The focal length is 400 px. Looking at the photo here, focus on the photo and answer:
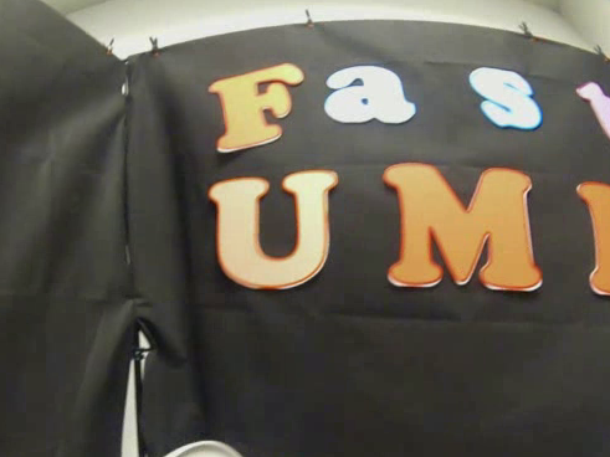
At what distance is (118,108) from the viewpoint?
48.92 inches

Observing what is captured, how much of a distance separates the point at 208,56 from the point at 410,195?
0.92 meters

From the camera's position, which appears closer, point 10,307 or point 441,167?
point 10,307

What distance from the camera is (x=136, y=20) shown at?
1.46 m

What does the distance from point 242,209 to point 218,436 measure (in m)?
0.82

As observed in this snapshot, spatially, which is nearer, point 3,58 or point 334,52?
point 3,58

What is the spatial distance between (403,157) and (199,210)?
0.65 meters

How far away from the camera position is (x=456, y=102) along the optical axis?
106.3cm

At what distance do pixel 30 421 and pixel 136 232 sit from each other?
0.76 meters

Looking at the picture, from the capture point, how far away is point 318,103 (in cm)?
117.6

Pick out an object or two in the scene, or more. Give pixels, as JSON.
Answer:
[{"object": "narrow slit", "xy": [131, 401]}]

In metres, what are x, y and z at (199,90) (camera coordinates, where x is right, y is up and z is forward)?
(-0.328, 0.580, 1.321)

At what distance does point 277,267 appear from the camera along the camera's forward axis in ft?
3.61

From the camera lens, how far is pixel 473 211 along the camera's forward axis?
0.98m

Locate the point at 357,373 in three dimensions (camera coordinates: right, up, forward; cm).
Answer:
(15.3, -41.2, 97.2)

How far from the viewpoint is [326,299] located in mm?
1044

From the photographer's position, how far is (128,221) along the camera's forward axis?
123.1 centimetres

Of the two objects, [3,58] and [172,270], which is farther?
[172,270]
